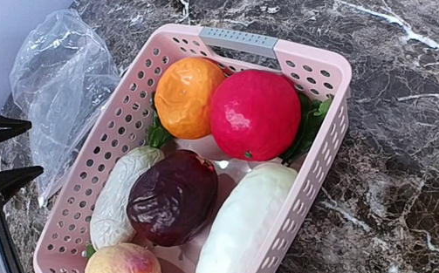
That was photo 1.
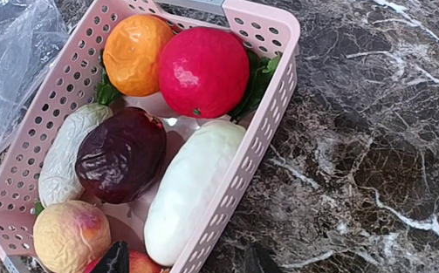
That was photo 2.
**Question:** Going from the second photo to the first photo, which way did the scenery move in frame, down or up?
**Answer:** down

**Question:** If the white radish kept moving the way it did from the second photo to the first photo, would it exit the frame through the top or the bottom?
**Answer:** the bottom

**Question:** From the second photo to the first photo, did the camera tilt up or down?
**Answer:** up

